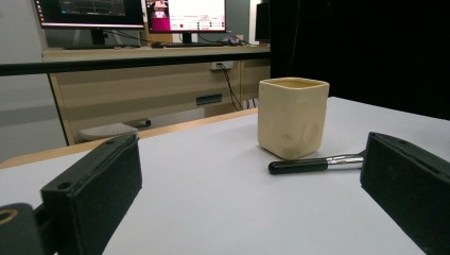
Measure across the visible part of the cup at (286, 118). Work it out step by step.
Physical span ~ 9.9 cm
Opposite edges: (258, 117), (325, 120)
Apparent span = sqrt((325 - 258)**2 + (120 - 117)**2) = 67 px
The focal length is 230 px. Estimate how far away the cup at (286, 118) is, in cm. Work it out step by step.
Depth = focal length * physical span / apparent span = 230 * 9.9 / 67 = 34.0 cm
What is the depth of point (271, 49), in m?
1.464
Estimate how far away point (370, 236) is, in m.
0.209
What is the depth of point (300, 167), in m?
0.306
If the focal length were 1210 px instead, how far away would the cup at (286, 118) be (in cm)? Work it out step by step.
Depth = focal length * physical span / apparent span = 1210 * 9.9 / 67 = 178.8 cm
